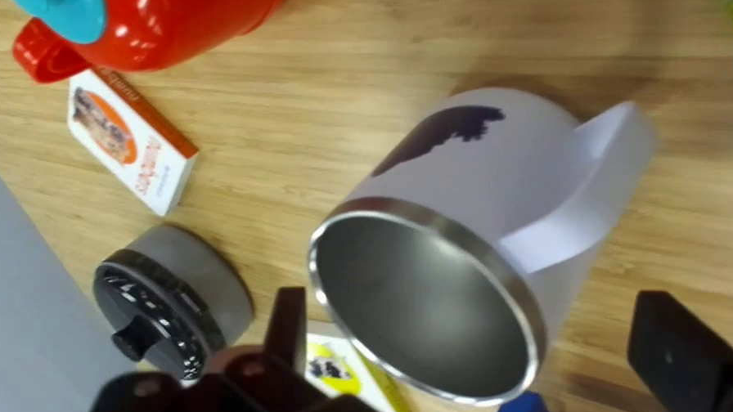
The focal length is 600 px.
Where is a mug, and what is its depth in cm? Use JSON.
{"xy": [453, 248], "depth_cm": 18.1}
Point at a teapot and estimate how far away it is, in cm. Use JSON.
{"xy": [137, 3], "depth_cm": 21.4}
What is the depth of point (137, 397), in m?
0.103
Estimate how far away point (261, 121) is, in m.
0.350
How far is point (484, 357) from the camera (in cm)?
21.6
